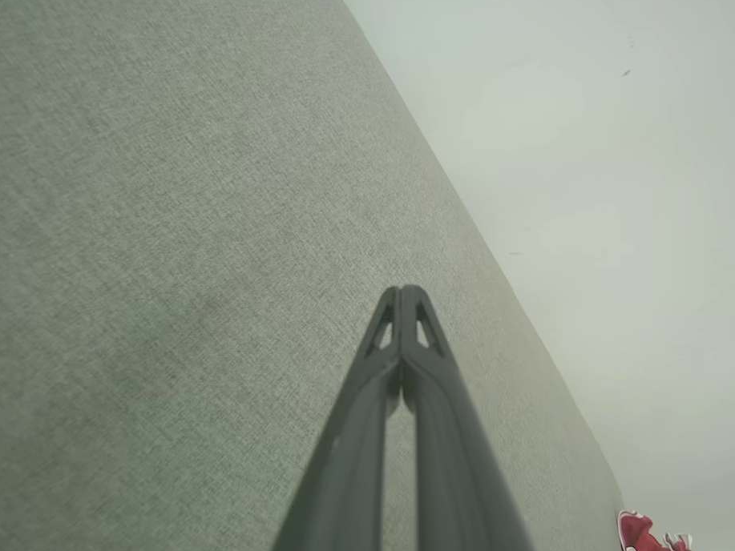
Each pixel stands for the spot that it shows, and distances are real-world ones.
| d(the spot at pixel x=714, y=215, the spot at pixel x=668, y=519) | 0.81 meters |
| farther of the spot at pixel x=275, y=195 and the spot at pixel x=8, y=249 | the spot at pixel x=275, y=195 |
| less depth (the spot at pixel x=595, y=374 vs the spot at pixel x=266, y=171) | the spot at pixel x=266, y=171 |
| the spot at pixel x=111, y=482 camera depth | 0.13 meters |
